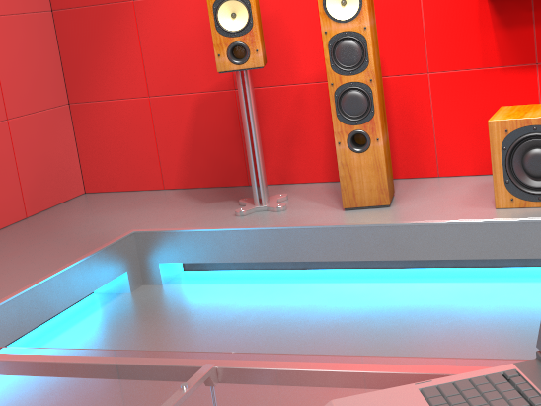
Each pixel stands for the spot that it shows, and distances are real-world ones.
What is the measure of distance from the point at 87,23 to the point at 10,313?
198cm

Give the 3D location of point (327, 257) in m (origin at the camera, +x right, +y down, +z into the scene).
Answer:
(0.23, 0.22, 3.59)

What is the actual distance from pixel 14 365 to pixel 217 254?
247 cm

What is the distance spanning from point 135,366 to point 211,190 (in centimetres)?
334

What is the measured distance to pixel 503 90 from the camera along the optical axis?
390 cm

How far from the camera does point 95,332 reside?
11.4 feet

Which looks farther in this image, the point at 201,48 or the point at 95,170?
the point at 95,170

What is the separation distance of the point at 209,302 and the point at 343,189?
732mm

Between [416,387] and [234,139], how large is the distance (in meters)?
3.55

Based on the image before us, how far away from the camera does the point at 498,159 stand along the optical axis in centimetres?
338

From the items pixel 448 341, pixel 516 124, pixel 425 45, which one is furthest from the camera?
pixel 425 45

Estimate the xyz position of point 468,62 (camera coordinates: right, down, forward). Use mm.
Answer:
(905, -642, 3932)

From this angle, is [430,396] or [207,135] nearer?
[430,396]

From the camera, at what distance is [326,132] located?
430cm

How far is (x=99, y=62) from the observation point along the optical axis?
4.70 m

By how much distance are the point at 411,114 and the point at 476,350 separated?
5.25 feet

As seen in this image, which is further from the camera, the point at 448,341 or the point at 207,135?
the point at 207,135

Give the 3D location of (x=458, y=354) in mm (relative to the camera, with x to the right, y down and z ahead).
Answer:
(599, 482, 2768)

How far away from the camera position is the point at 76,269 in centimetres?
355

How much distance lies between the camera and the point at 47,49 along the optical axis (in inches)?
185

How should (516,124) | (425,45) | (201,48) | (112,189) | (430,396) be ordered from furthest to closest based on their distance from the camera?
(112,189), (201,48), (425,45), (516,124), (430,396)

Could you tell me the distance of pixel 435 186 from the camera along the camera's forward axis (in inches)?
156

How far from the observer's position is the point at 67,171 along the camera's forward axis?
4.82m
